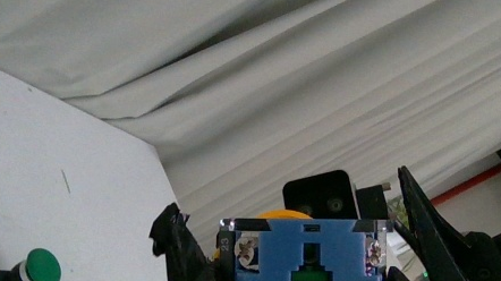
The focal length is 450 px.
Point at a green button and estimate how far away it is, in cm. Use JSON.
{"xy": [42, 264], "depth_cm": 39.4}
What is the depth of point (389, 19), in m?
0.814
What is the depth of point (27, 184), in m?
0.549
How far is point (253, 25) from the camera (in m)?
0.722
